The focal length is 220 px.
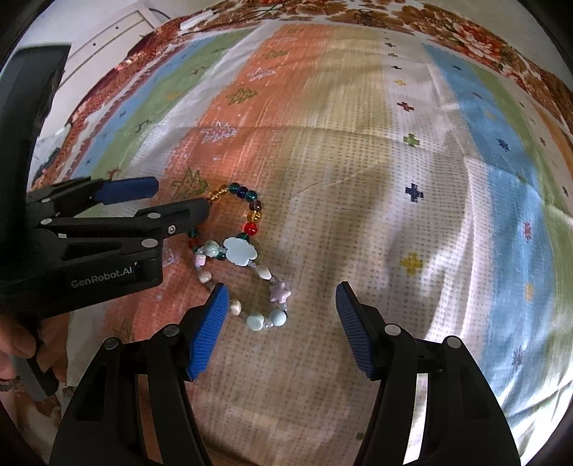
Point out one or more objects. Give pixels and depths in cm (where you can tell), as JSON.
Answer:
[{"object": "white cabinet", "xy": [107, 39]}, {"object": "bedspread", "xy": [358, 179], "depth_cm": 15.7}, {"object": "colourful bracelet", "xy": [251, 215]}]

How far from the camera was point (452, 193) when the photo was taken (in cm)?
13.8

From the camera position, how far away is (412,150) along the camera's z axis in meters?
0.159

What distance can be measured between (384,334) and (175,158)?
231 millimetres

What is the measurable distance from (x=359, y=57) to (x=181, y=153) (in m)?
0.288

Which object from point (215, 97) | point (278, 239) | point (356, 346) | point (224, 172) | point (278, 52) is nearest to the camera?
point (356, 346)

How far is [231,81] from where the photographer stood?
249 mm

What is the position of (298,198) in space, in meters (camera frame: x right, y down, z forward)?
(0.010, -0.027, 0.159)

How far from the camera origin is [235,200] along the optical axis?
170 mm

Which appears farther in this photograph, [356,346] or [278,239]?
[278,239]

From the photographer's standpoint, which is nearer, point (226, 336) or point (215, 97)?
point (226, 336)

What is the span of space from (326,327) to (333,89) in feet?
0.778

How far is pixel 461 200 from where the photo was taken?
134mm

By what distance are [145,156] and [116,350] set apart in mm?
228

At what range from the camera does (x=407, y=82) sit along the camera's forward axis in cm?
20.2

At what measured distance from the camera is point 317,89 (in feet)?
0.687

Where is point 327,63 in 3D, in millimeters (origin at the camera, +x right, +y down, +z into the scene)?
(59, -241, 236)

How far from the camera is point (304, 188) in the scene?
0.530 ft
